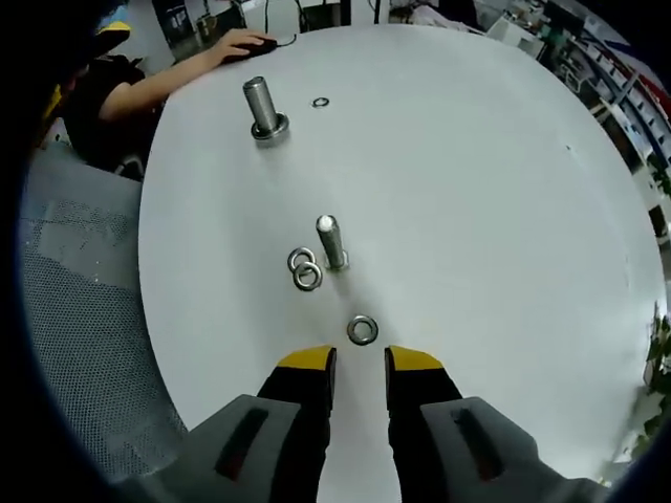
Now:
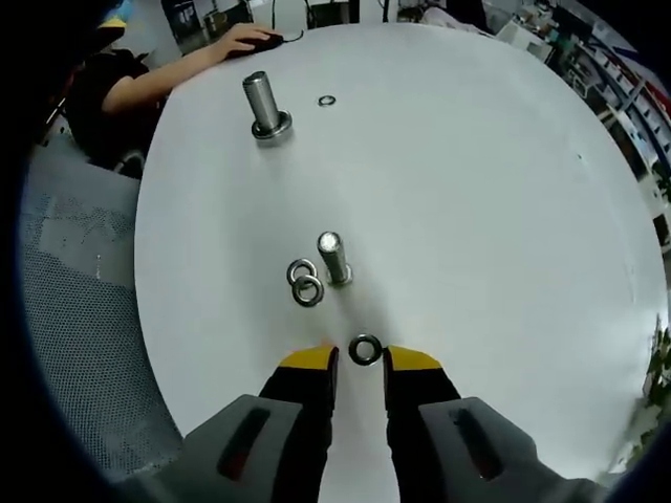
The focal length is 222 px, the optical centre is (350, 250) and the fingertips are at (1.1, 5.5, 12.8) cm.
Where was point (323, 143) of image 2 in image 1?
[318, 142]
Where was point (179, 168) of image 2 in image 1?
[181, 169]
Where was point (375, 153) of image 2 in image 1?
[367, 150]
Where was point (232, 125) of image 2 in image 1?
[230, 127]
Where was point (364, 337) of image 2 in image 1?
[362, 318]
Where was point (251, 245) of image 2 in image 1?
[252, 239]
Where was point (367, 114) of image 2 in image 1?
[359, 114]
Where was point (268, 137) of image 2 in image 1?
[267, 138]
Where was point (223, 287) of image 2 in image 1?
[226, 279]
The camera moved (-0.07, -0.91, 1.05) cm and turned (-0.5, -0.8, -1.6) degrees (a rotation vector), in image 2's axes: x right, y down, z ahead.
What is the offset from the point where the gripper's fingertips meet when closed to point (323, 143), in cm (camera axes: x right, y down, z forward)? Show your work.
In image 1: (318, 142)
Lens distortion: small
Corrected for the turn = (318, 142) rotated by (0.5, 0.8, 1.6) degrees = (324, 139)
Disparity in y = 139 - 143 = -4 px, too small to triangulate
Estimated depth ≈ 17.0 cm
Right of the camera ≈ -2.3 cm
Down from the camera ≈ -9.1 cm
From the fingertips = (right, down, depth) - fingertips = (-2.3, -9.1, 17.0) - (1.1, 5.5, 12.8) = (-3.4, -14.6, 4.2) cm
Between the fingers? no
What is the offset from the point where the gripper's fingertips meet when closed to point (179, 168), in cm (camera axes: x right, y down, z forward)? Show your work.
In image 1: (181, 169)
Lens distortion: too large to triangulate
Estimated depth ≈ 17.3 cm
Right of the camera ≈ -18.3 cm
Down from the camera ≈ -8.9 cm
From the fingertips = (right, down, depth) - fingertips = (-18.3, -8.9, 17.3) - (1.1, 5.5, 12.8) = (-19.4, -14.4, 4.5) cm
Between the fingers? no
